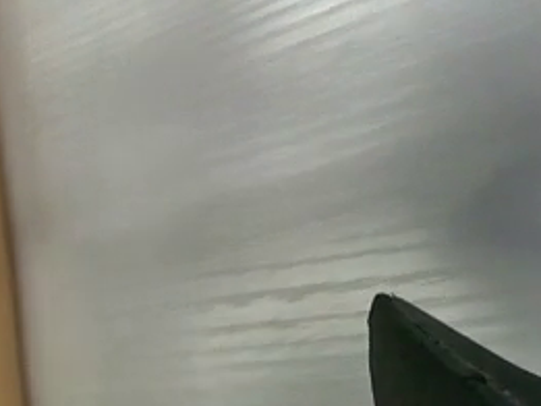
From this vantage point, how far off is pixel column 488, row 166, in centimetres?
16.6 centimetres
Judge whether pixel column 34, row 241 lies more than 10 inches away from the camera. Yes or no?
No
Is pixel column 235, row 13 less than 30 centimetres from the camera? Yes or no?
Yes
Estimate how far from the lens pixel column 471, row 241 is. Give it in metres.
0.172 metres
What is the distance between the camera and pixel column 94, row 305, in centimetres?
21.5 centimetres
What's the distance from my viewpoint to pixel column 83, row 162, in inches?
8.0 inches
